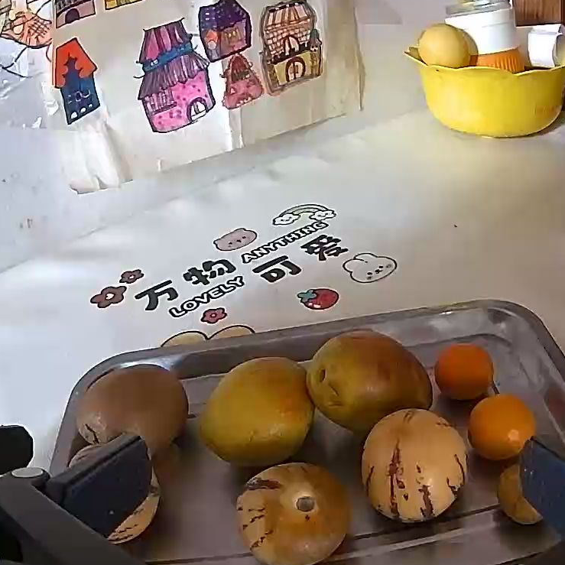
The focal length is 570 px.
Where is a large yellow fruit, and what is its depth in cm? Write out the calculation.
Position in the image: (258, 411)
Endpoints: (203, 412), (313, 412)
Span in pixels = 313 − 203 = 110 px
Actual span ≈ 5.7 cm
Depth = focal length × actual span / span in pixels = 570 × 5.7 / 110 = 29.5 cm
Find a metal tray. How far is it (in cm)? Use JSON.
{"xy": [453, 553], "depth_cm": 24.7}
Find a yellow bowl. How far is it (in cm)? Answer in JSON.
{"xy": [475, 101], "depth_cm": 59.9}
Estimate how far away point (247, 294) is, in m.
0.44
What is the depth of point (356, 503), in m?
0.28
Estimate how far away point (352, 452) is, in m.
0.30
